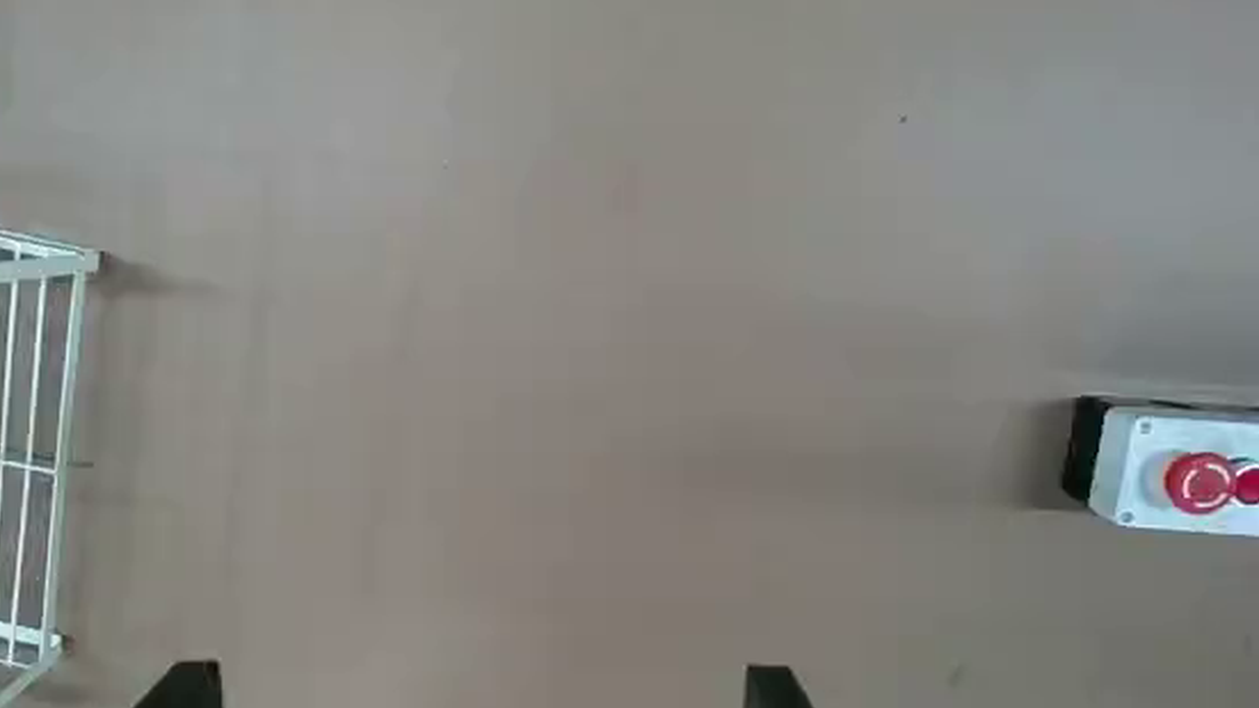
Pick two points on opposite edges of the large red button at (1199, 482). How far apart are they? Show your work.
Actual size ≈ 3.6 cm
Endpoints: (1199, 453), (1199, 512)
Size in the image = 512 - 453 = 59 px
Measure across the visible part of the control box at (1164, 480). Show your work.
Actual size ≈ 7.9 cm
Endpoints: (1161, 527), (1170, 402)
Size in the image = sqrt((1170 - 1161)^2 + (527 - 402)^2) = 125 px
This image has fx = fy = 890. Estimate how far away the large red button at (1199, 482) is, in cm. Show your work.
Depth = focal length * actual size / size in the image = 890 * 3.6 / 59 = 54.3 cm
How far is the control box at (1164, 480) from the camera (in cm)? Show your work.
Depth = focal length * actual size / size in the image = 890 * 7.9 / 125 = 56.2 cm
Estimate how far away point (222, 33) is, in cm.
58.1
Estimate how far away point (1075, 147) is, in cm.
57.1
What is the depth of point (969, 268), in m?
0.590
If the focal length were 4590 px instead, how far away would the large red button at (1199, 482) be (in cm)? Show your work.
Depth = focal length * actual size / size in the image = 4590 * 3.6 / 59 = 280.1 cm
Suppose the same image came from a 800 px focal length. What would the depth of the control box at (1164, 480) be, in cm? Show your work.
Depth = focal length * actual size / size in the image = 800 * 7.9 / 125 = 50.6 cm
